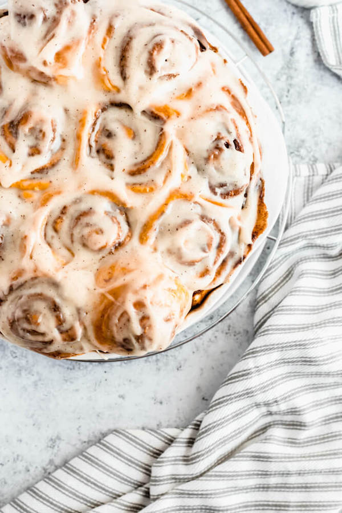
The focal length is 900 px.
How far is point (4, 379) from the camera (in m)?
0.910
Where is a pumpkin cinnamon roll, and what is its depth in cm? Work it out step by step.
Pixel: (150, 52)
Opposite edges: (101, 71), (202, 31)
Span in pixels = sqrt((202 - 101)^2 + (71 - 31)^2) = 109 px
Physical span ≈ 8.5 cm
Depth = focal length * physical span / span in pixels = 900 * 8.5 / 109 = 70.2 cm
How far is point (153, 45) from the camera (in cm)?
69.8
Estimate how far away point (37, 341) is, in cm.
71.1
